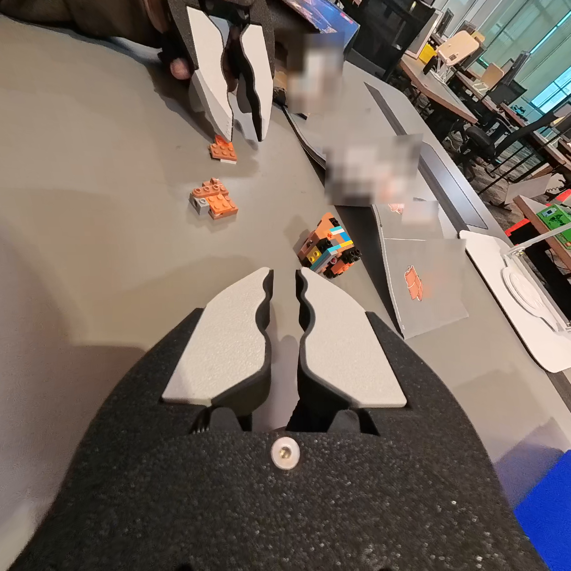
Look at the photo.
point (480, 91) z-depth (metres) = 3.608
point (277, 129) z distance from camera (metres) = 0.311
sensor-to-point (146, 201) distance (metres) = 0.182
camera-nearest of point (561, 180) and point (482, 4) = point (561, 180)
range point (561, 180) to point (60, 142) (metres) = 6.176
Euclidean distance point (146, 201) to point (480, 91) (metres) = 5.403
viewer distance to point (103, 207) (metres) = 0.165
